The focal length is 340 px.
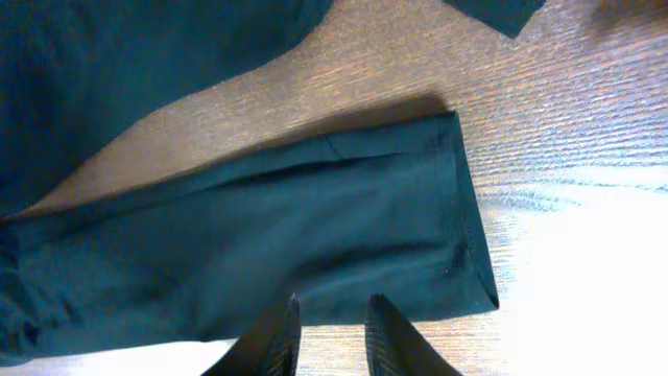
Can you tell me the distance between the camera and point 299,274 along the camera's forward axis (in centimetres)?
23.5

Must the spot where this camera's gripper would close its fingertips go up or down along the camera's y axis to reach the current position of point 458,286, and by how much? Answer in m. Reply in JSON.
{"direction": "down", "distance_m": 0.025}

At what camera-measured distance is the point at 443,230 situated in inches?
7.80

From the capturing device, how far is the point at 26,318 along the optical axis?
0.361 m

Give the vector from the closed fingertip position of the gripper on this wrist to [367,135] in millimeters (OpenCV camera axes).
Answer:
(21, -64, 98)

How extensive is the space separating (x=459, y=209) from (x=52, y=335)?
0.418m

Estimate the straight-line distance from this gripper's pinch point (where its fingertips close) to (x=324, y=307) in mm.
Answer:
150

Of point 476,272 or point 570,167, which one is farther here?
point 476,272

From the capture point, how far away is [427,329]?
22.1cm

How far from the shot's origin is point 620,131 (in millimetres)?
161

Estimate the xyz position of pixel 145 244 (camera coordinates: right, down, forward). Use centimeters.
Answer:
(-15.3, 4.8, 27.7)

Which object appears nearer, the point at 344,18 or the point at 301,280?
the point at 344,18

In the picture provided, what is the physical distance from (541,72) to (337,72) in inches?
4.14

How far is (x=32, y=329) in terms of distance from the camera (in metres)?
0.361

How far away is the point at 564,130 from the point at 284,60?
0.158 metres

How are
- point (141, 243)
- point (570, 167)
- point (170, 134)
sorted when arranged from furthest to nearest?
point (141, 243) > point (170, 134) > point (570, 167)

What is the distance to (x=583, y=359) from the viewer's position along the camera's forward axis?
194 millimetres

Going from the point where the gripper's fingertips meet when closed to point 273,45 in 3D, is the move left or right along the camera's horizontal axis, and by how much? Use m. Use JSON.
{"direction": "left", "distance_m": 0.034}

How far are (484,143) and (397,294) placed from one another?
10.6 cm

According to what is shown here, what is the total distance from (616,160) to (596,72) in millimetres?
44

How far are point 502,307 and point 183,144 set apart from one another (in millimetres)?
238

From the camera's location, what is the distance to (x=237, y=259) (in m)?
0.249

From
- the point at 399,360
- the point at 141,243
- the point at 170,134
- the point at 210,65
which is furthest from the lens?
the point at 141,243

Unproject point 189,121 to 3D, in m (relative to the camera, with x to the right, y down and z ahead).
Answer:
(-0.100, -0.046, 0.239)

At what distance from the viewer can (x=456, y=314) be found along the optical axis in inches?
8.17

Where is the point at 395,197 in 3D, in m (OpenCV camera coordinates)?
(0.038, 0.006, 0.200)

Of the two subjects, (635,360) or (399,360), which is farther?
(635,360)
